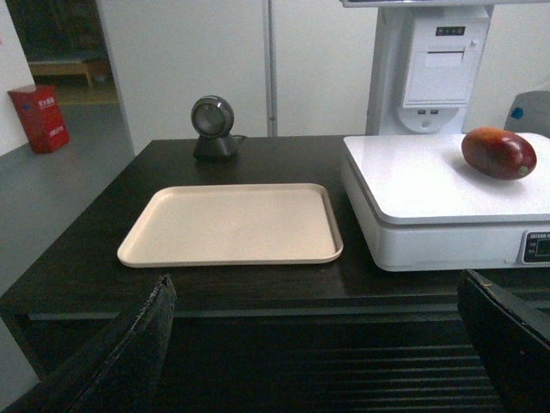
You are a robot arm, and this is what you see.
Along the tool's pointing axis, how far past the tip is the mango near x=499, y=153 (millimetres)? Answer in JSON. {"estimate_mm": 322}
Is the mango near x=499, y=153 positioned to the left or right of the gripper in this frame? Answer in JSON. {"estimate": "right"}
